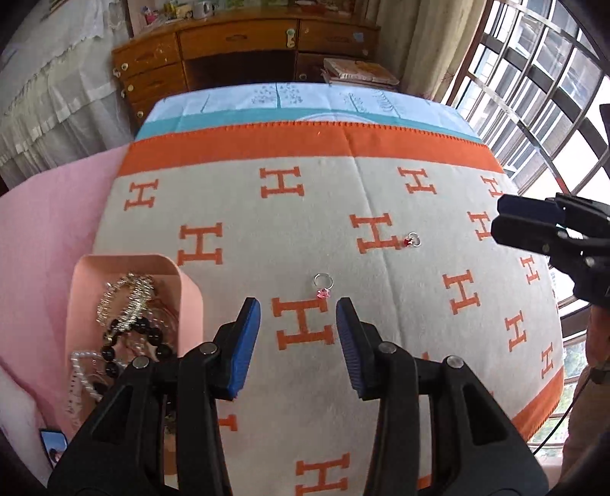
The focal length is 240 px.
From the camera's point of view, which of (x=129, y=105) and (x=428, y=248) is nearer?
(x=428, y=248)

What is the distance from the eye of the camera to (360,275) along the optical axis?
8.56 inches

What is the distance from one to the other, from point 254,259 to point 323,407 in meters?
0.149

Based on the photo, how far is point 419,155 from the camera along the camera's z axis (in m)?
0.309

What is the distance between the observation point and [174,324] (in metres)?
0.175

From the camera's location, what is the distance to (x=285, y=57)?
805 mm

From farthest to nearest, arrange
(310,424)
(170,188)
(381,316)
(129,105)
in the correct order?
(129,105), (170,188), (381,316), (310,424)

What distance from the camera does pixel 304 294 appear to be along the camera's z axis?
0.674 ft

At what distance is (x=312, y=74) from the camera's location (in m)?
0.881

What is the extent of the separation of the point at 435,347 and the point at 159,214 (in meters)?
0.327

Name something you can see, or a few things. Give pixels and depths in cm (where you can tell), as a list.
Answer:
- gold chain (128, 294)
- pink tray (191, 290): 16.7 cm
- orange-and-cream H-patterned blanket (236, 214): 23.8 cm
- black bead bracelet (141, 336)
- pink-stoned ring (323, 286)
- red-stoned ring (413, 240)

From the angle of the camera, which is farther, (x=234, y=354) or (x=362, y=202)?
(x=362, y=202)

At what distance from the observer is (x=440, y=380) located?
54 mm

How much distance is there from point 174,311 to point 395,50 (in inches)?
42.30

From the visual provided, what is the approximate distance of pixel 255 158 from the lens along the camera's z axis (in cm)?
27.7

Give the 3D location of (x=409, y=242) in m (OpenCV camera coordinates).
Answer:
(0.118, 0.002, 0.235)

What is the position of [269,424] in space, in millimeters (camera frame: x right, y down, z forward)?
(-26, 153, 150)

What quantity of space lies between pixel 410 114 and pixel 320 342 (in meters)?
0.425
